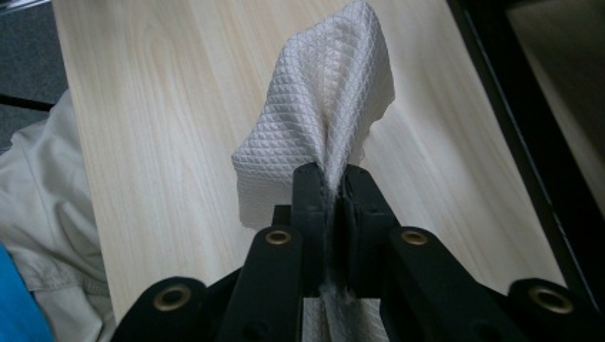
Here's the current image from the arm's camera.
From where this photo was taken, how far away is the spot at 394,164? Give it in metres. Return JSON.
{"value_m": 0.208}
does the camera sit more than 0.3 m from the spot at 427,17
Return JSON.
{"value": false}
If I'm looking through this camera, how far away is the spot at 510,80? Give it in metres. Return JSON.
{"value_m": 0.219}
Report the depth value at the spot at 508,42. Give it in metres. Return JSON.
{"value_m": 0.227}
